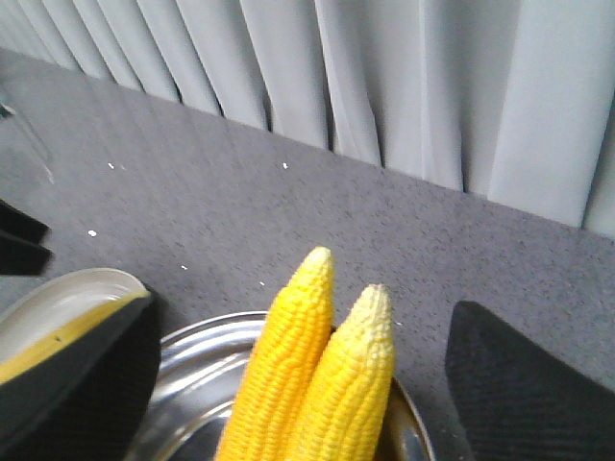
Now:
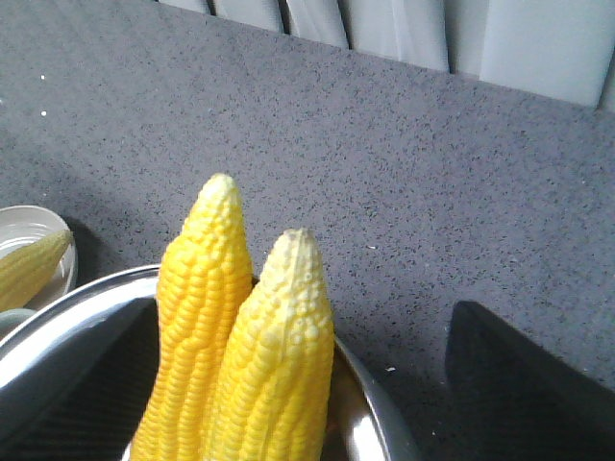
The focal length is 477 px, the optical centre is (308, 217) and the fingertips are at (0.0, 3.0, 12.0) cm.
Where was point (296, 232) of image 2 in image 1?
[377, 286]
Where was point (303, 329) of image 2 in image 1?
[378, 350]
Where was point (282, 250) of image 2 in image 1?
[369, 295]
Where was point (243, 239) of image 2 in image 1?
[331, 293]
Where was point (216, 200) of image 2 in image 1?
[319, 262]
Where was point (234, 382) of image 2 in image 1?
[327, 385]
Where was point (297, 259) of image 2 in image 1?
[378, 302]
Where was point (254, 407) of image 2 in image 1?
[340, 403]
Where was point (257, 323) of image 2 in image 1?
[347, 343]
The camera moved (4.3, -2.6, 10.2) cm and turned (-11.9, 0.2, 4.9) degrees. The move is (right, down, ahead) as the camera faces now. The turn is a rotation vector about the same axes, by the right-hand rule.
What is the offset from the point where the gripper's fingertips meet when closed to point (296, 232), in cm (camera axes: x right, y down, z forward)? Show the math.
In image 1: (377, 286)
Lens distortion: small
Corrected for the turn = (377, 286) rotated by (11.9, -0.2, -4.9) degrees = (376, 180)
Disparity in x = 376 - 296 = 80 px
Pixels from centre = 376 - 308 = 68 px
Depth = (focal length · move right - pixels from centre · move ahead) / disparity = (477 · 4.3 - 68 · 10.2) / 80 = (2051.1 - 693.6) / 80 = 1357.5 / 80 = 17.0 cm
Right of the camera = (x - centre x) · depth / focal length = (296 - 308) · 17.0 / 477 = -0.4 cm
Down from the camera = (y - centre y) · depth / focal length = (232 - 217) · 17.0 / 477 = 0.5 cm
Offset = (right, down, depth) - fingertips = (-0.4, 0.5, 17.0) - (0.0, 3.0, 12.0) = (-0.4, -2.5, 5.0) cm
Between the fingers? no
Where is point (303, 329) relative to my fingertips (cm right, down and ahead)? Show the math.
In image 1: (378, 350)
Lens distortion: small
Corrected for the turn = (378, 350) rotated by (11.9, -0.2, -4.9) degrees = (381, 242)
Disparity in y = 242 - 329 = -87 px
Pixels from centre = 242 - 217 = 25 px
Depth = (focal length · move down - pixels from centre · move ahead) / disparity = (477 · (-2.6) - 25 · 10.2) / (-87) = (-1240.2 - 255) / (-87) = -1495.2 / (-87) = 17.2 cm
Right of the camera = (x - centre x) · depth / focal length = (303 - 308) · 17.2 / 477 = -0.2 cm
Down from the camera = (y - centre y) · depth / focal length = (329 - 217) · 17.2 / 477 = 4.0 cm
Offset = (right, down, depth) - fingertips = (-0.2, 4.0, 17.2) - (0.0, 3.0, 12.0) = (-0.2, 1.0, 5.2) cm
Between the fingers? no
